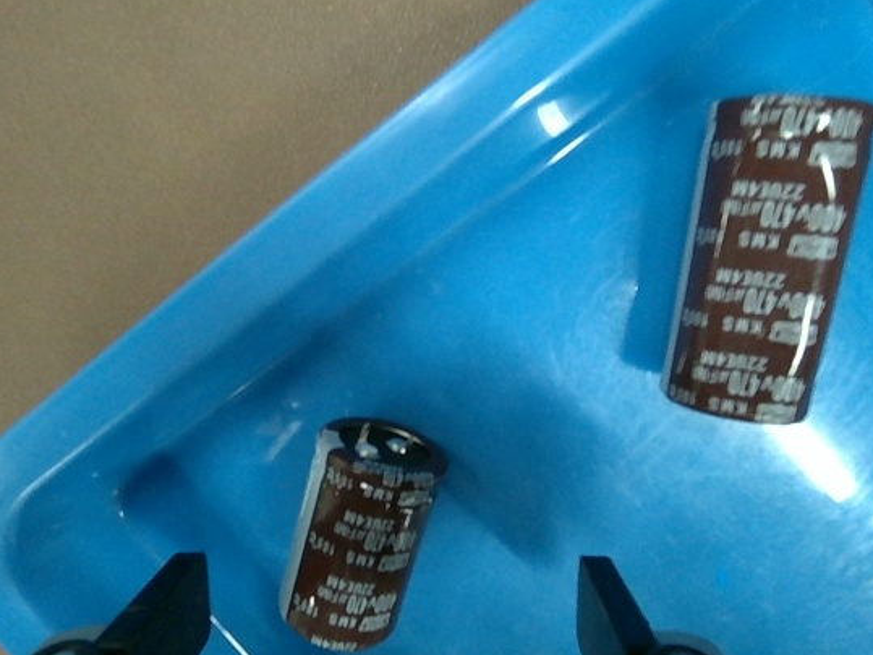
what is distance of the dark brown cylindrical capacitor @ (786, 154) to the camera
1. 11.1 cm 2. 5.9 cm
1
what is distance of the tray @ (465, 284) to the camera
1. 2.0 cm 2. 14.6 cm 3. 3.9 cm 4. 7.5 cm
2
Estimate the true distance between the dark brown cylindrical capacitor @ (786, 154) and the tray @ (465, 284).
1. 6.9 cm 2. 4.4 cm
1
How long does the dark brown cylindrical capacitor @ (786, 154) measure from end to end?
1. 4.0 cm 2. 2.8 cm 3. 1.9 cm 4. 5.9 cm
4
